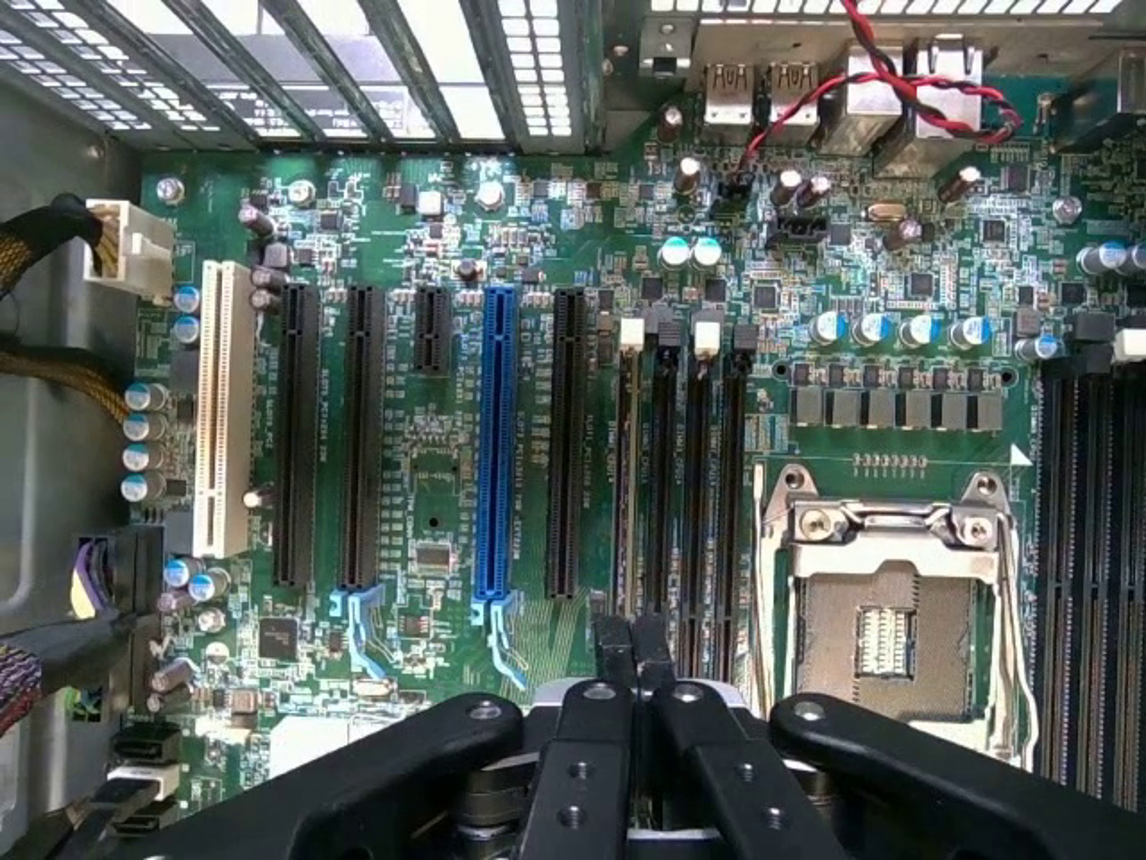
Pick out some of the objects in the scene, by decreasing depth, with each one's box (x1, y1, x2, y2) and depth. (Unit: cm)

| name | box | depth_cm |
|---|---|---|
| silver capacitor | [149, 658, 195, 693] | 21.0 |
| silver capacitor | [120, 471, 167, 503] | 20.9 |
| black PCI slot | [612, 349, 641, 616] | 20.8 |
| silver capacitor | [124, 382, 170, 412] | 20.8 |
| silver capacitor | [122, 412, 168, 443] | 20.8 |
| black PCI slot | [643, 321, 680, 613] | 20.7 |
| silver capacitor | [122, 443, 167, 471] | 20.7 |
| black PCI slot | [274, 283, 321, 588] | 20.7 |
| black PCI slot | [340, 285, 387, 589] | 20.7 |
| black RAM slot | [677, 358, 713, 677] | 20.6 |
| black RAM slot | [713, 351, 752, 683] | 20.6 |
| black RAM slot | [414, 287, 453, 374] | 20.6 |
| blue PCI slot | [473, 287, 519, 602] | 20.5 |
| silver capacitor | [238, 204, 276, 238] | 20.5 |
| black PCI slot | [546, 288, 587, 598] | 20.5 |
| silver capacitor | [673, 156, 702, 195] | 20.1 |
| white PCI slot | [192, 260, 256, 557] | 20.1 |
| green motherboard | [143, 125, 1146, 813] | 19.8 |
| silver capacitor | [770, 168, 802, 208] | 19.8 |

